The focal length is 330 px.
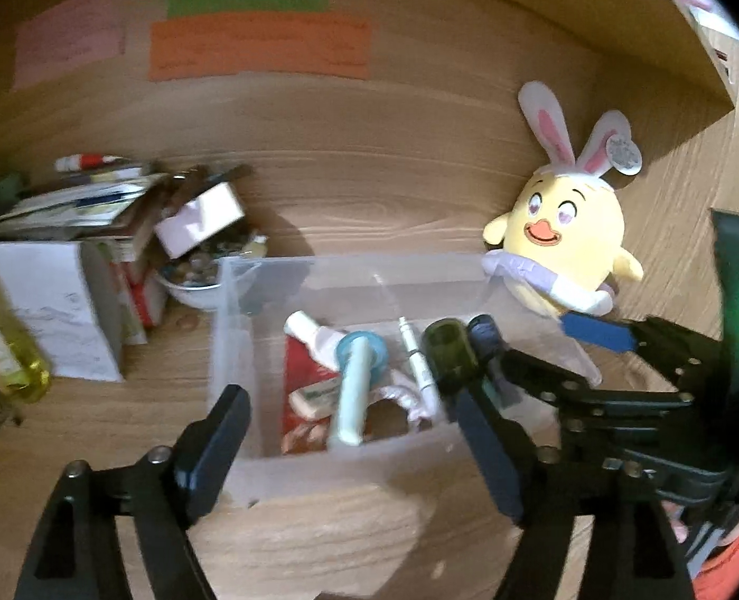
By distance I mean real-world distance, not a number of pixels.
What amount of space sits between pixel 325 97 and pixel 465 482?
1.143 ft

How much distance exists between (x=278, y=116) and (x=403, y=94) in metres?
0.13

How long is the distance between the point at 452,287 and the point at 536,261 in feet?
0.34

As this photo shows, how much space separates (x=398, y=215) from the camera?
0.37 metres

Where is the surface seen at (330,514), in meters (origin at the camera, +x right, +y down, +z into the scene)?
(-0.023, 0.135, 0.172)

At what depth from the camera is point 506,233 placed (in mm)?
374

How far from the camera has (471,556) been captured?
0.508 feet

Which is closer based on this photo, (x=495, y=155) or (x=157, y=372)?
(x=157, y=372)

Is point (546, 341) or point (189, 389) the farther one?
point (546, 341)

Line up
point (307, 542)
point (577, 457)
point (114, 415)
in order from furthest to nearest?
point (114, 415) → point (307, 542) → point (577, 457)

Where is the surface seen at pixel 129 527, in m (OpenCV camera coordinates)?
(-0.153, 0.147, 0.126)

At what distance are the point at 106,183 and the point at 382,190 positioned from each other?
0.28m

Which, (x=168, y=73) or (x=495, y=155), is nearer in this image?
(x=168, y=73)

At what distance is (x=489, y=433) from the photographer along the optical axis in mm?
85

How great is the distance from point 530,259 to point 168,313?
37.2 cm

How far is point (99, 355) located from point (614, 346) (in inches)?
14.62

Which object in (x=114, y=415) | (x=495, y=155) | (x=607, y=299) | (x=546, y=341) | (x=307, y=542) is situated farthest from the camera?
(x=495, y=155)

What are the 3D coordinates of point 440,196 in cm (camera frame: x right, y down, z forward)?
(8.7, -12.5, 37.2)

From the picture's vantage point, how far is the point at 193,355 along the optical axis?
0.25 meters

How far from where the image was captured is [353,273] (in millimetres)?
267

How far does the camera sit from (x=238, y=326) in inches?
9.36

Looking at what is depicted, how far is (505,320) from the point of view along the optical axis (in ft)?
1.01

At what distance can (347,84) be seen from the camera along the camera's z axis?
0.26 metres
